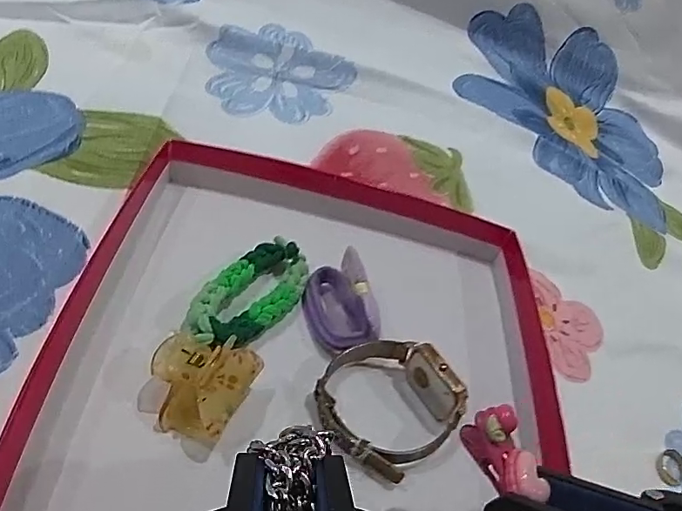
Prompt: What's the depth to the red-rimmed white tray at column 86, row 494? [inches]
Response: About 7.0 inches.

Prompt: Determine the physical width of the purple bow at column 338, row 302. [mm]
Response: Somewhere near 33 millimeters.

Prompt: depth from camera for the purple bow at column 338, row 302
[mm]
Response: Roughly 254 millimeters.

